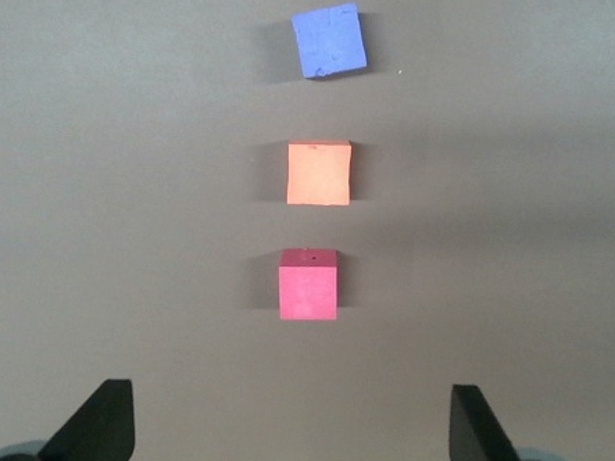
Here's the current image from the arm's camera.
<question>What's the distance to the surface at 340,418 from the camera position? A rough figure will do. Reply in plain English.</question>
<answer>From the viewpoint of this photo, the surface at 340,418 is 67 cm away.</answer>
<question>Tell me the distance from the camera to the surface at 532,363. A rough figure will do. Reply in plain English.</question>
<answer>Relative to the camera, the surface at 532,363 sits at a depth of 64 cm.</answer>
<question>What depth does the camera see the surface at 158,120 at? A rough figure will do. Reply in plain English.</question>
<answer>In camera coordinates, the surface at 158,120 has a depth of 58 cm.</answer>
<question>Range to the surface at 42,183? A rough figure will do. Reply in plain English.</question>
<answer>The picture puts the surface at 42,183 at a depth of 60 cm.</answer>
<question>Give me the range from the camera to the surface at 240,376. A rough figure will do. Reply in plain English.</question>
<answer>From the lens, the surface at 240,376 is about 66 cm away.</answer>
